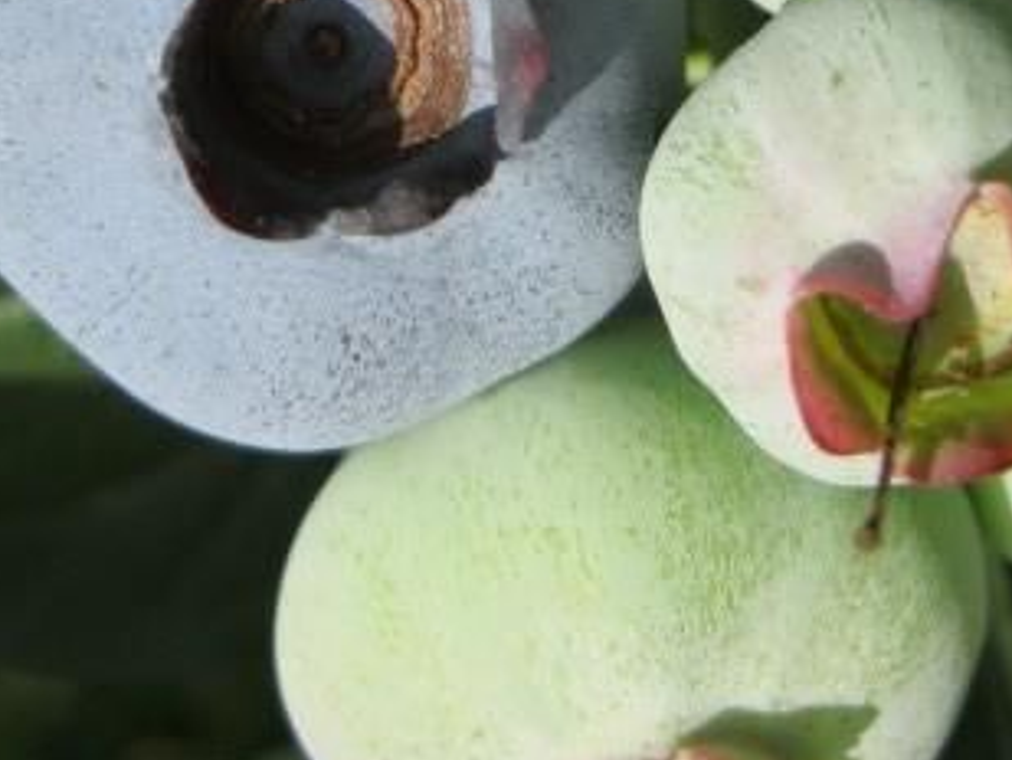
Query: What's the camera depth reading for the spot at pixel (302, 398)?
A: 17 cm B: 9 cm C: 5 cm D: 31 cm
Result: B
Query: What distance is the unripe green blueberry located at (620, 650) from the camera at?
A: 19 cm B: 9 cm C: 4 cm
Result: B
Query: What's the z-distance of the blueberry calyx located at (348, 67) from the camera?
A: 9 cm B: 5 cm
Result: A
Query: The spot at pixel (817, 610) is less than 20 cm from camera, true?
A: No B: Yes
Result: B
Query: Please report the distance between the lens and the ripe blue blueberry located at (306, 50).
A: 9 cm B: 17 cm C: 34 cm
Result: A
